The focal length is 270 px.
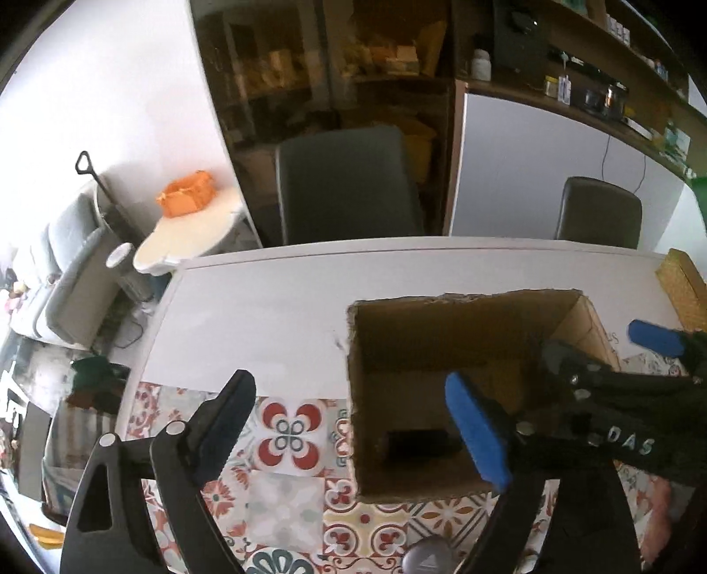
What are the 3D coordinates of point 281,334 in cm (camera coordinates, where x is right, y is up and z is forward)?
(-10.0, -4.9, 38.1)

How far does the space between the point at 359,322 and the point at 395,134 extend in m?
0.63

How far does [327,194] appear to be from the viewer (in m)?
0.71

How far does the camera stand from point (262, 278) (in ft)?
1.50

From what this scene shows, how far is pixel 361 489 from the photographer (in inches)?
5.12

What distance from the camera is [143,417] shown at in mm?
302

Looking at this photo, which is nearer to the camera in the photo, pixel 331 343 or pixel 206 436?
pixel 206 436

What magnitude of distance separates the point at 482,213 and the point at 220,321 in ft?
3.07

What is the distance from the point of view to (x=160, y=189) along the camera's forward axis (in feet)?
4.13

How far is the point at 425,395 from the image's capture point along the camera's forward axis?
291mm

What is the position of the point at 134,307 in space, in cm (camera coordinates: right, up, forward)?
(-148.9, -5.0, 144.1)

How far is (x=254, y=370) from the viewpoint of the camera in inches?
13.69

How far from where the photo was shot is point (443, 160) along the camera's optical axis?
917mm

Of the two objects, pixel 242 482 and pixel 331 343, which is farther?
pixel 331 343

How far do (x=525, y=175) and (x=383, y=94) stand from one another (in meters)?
0.58

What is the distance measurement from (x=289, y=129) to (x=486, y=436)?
3.449 feet

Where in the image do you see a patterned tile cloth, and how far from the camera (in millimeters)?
[292, 499], 239 millimeters

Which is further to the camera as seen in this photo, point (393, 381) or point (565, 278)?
point (565, 278)
